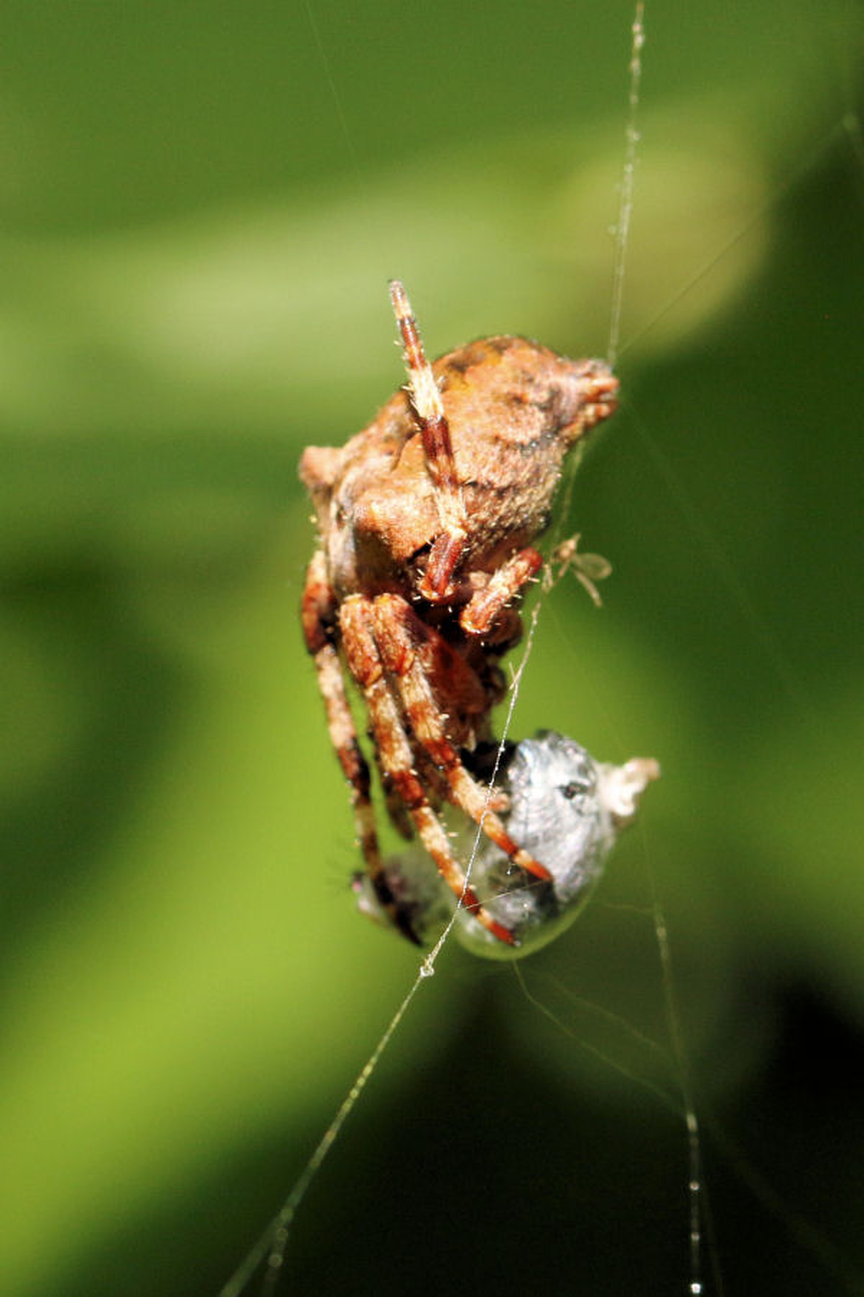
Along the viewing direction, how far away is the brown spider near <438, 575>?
About 0.041 m.
